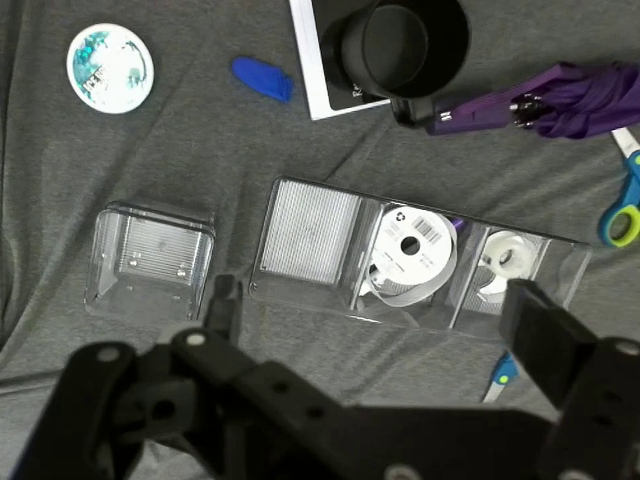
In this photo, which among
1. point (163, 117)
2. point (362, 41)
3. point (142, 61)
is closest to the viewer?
point (362, 41)

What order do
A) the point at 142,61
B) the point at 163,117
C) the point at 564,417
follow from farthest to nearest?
the point at 163,117 → the point at 142,61 → the point at 564,417

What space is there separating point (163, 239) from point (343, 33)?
27.1cm

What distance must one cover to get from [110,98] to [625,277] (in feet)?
2.019

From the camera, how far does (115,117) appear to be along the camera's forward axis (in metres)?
0.470

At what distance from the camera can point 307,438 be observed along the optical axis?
0.079 m

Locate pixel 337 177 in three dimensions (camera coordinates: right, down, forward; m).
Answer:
(0.018, -0.066, 0.524)

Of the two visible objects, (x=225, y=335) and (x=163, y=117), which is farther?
(x=163, y=117)

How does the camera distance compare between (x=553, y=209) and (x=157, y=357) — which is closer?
(x=157, y=357)

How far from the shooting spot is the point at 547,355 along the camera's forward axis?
0.457 ft

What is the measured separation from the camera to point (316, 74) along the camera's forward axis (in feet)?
1.565

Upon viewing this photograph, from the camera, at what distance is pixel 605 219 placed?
0.581 m

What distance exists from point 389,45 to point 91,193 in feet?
1.072

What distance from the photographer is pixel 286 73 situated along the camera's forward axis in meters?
0.485

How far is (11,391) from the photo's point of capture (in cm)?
54.7

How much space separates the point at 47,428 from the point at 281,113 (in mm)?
444

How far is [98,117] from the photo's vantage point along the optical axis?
0.468m

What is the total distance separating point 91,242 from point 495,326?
475mm

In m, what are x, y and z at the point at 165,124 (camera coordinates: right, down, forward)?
(-0.154, -0.115, 0.477)

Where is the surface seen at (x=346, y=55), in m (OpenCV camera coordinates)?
(0.022, -0.159, 0.425)

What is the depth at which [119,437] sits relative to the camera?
0.303 feet

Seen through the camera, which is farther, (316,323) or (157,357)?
(316,323)

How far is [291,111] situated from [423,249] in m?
0.200
